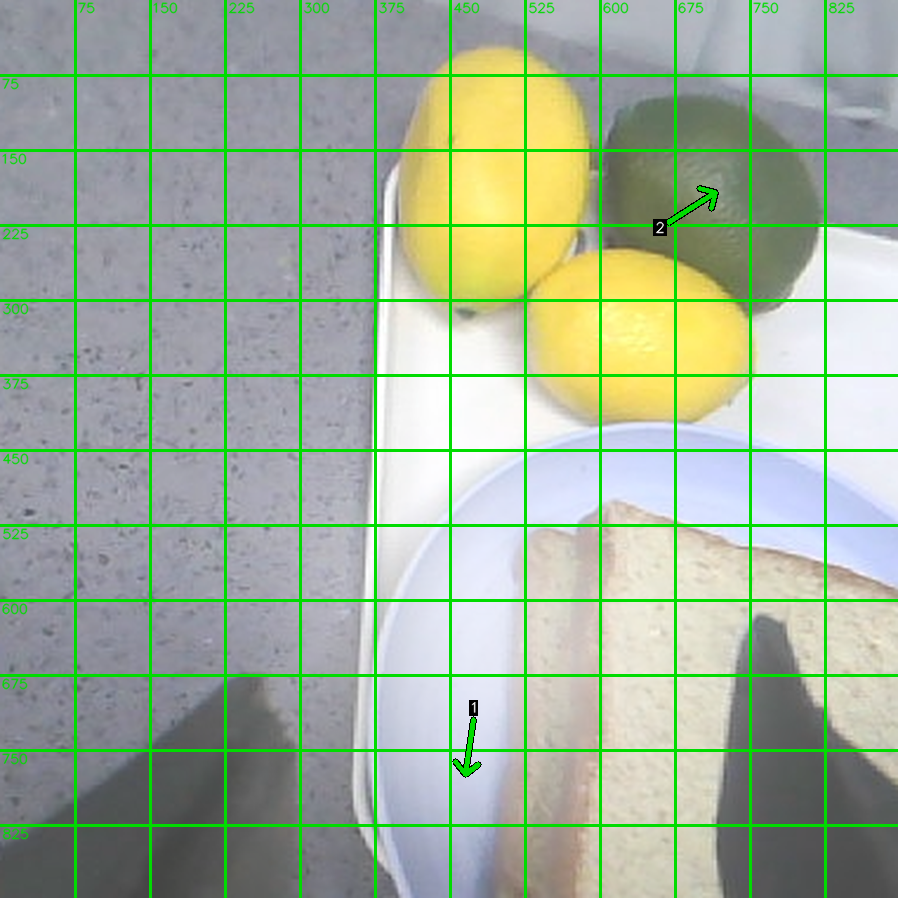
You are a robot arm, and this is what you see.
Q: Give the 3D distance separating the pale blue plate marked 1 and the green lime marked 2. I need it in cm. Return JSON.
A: {"answer_cm": 19.7}
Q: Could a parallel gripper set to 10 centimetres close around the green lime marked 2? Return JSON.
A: {"answer": true}
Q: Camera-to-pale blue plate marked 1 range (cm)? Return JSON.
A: {"answer_cm": 32.5}
